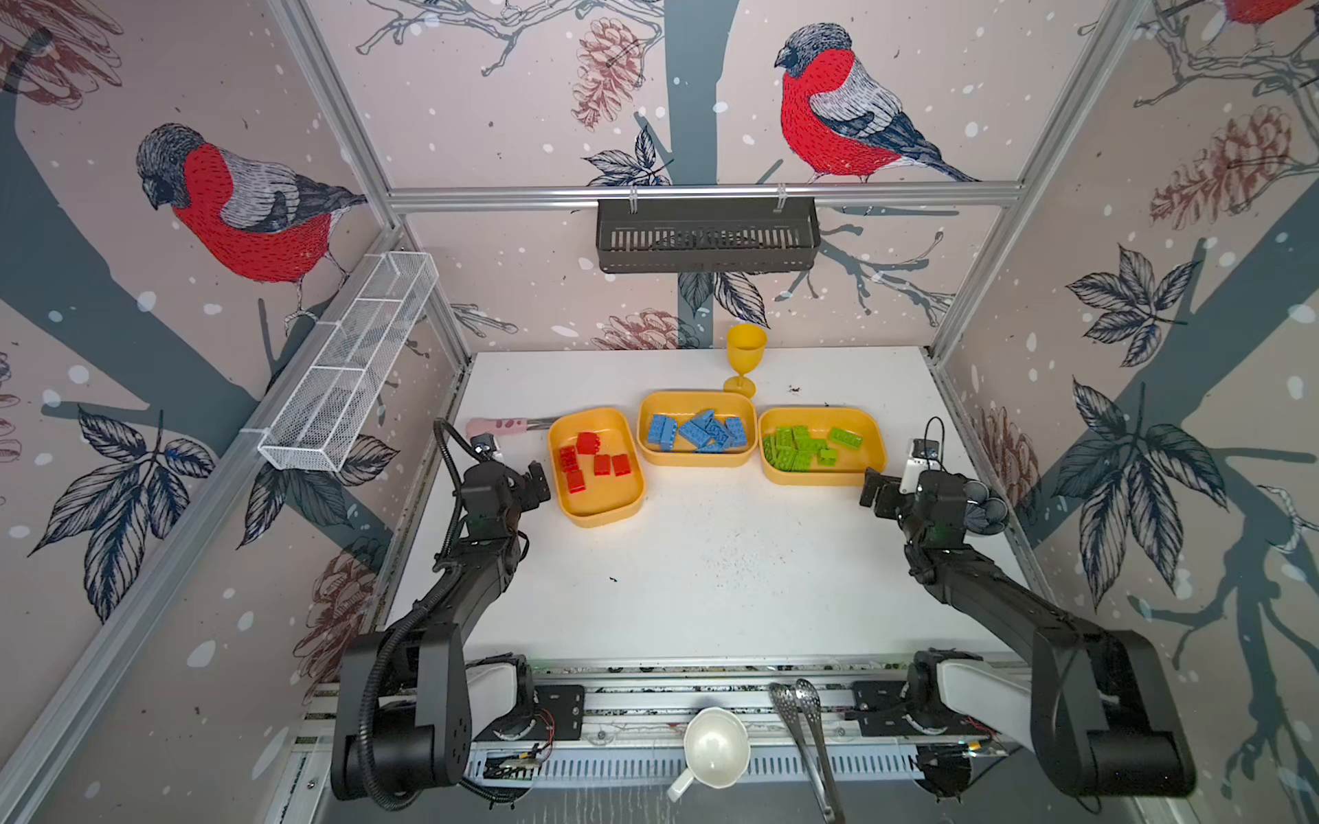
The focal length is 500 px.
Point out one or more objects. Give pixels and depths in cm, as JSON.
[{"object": "blue lego brick upturned", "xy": [662, 428], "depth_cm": 106.8}, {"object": "yellow plastic goblet", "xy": [747, 345], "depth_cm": 106.2}, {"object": "black hanging basket", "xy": [781, 234], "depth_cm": 97.9}, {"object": "white wire mesh basket", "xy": [369, 321], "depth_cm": 87.2}]
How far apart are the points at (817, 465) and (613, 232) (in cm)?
62.6
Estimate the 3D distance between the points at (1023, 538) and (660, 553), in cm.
71.3
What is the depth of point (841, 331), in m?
1.248
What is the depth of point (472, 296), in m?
1.168
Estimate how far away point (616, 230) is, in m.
0.979
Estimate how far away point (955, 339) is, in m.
1.230
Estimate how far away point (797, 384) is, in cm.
119.7
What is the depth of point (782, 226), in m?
0.976
